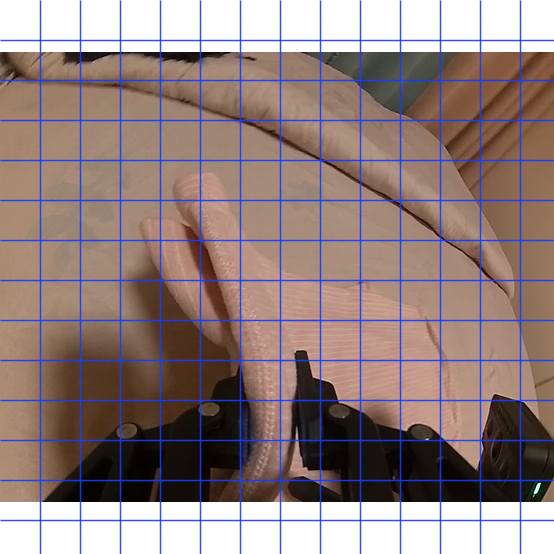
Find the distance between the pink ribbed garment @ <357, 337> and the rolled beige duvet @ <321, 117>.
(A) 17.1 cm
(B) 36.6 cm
B
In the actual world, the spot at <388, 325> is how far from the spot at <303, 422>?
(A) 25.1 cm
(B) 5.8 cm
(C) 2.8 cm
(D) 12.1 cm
A
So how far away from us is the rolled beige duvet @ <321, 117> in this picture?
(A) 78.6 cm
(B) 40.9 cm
B
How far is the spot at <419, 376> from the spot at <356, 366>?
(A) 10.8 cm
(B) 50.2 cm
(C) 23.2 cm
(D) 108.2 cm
A
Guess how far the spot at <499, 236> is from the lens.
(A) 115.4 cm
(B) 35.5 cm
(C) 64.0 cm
A
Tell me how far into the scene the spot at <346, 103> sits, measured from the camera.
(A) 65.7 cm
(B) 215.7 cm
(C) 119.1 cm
A
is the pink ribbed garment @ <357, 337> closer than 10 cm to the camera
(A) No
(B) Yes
A
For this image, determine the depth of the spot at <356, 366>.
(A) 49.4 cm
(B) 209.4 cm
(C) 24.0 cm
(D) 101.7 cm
C
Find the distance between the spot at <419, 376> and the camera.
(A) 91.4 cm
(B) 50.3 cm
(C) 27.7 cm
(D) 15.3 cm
C
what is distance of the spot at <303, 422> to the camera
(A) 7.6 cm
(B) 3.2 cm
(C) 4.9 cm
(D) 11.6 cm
A
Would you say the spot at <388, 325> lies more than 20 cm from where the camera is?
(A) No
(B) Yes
B
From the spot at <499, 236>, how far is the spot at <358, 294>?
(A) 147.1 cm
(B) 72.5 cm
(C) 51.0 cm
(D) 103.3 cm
A
